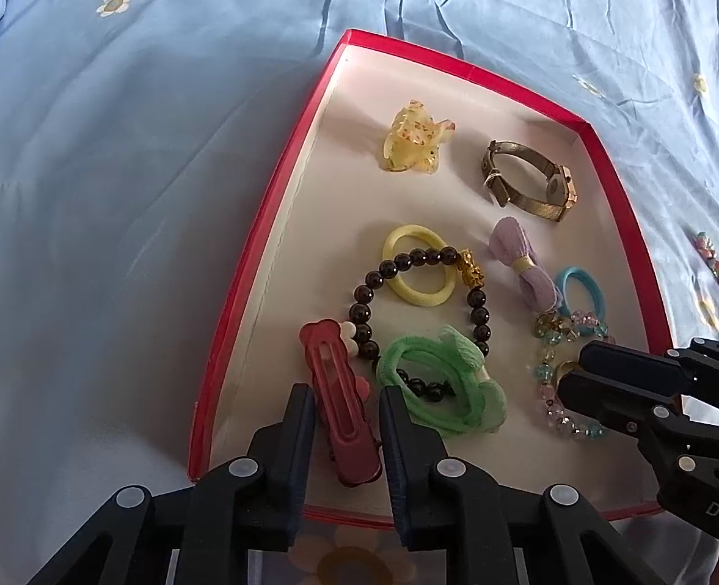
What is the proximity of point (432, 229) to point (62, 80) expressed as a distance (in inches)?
12.99

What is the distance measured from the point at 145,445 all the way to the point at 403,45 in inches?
11.18

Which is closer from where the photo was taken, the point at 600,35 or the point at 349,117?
the point at 349,117

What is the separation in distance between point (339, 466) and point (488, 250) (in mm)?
127

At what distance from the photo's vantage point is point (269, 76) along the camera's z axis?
0.220 metres

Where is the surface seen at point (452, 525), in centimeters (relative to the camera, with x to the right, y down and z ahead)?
(1.9, 4.7, 6.4)

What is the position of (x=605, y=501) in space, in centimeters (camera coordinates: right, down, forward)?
(11.7, 9.6, 12.8)

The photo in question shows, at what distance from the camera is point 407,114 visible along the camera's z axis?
7.28 inches

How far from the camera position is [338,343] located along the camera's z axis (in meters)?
0.130

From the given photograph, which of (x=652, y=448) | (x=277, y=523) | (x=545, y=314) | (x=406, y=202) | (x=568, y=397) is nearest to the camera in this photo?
(x=277, y=523)

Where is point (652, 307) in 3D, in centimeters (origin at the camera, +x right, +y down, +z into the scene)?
(17.0, 0.8, 16.9)

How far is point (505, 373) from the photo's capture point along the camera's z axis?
0.149 m

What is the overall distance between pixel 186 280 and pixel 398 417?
9.1 centimetres

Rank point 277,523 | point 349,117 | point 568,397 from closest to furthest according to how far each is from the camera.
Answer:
point 277,523
point 568,397
point 349,117

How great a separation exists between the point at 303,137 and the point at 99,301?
0.378ft

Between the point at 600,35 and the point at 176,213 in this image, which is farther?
the point at 600,35

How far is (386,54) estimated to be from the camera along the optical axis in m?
0.239

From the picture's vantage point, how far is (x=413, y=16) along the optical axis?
34.4cm

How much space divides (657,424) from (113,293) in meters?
0.204

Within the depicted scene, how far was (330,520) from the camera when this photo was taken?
8.9 cm

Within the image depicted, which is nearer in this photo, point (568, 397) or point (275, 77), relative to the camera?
point (568, 397)

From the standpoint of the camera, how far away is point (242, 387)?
122 mm

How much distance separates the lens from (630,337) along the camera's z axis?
6.86 inches
